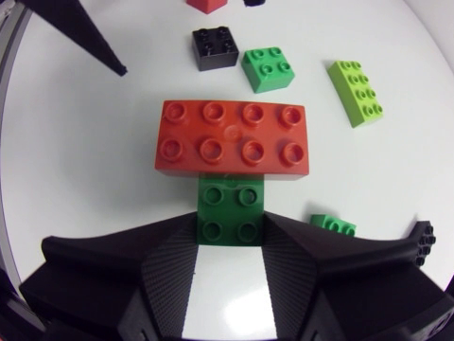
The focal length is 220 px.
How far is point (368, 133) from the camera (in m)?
0.18
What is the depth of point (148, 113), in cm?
15.0
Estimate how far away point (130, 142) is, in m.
0.14
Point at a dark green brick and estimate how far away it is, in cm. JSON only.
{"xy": [233, 206], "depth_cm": 9.7}
